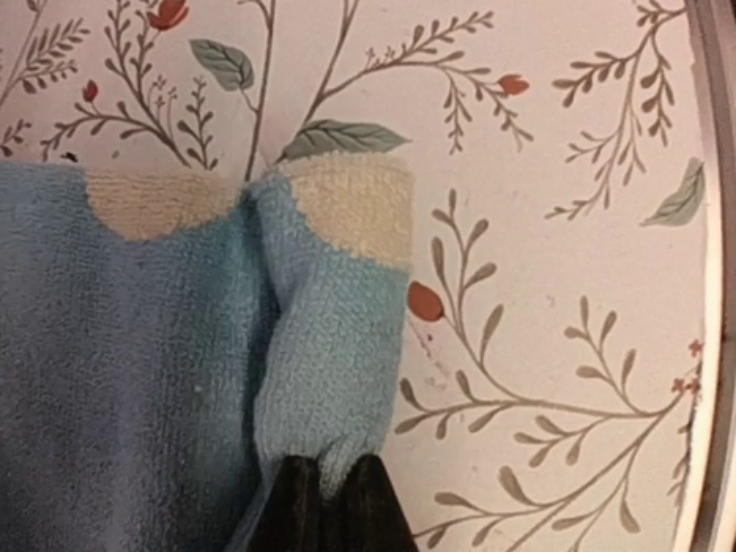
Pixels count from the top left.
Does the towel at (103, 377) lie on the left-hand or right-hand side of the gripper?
left

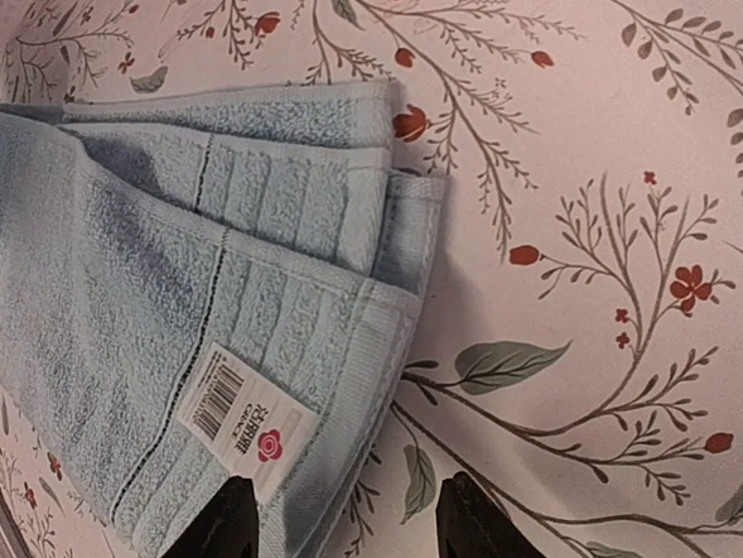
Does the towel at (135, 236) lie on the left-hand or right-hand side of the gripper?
left

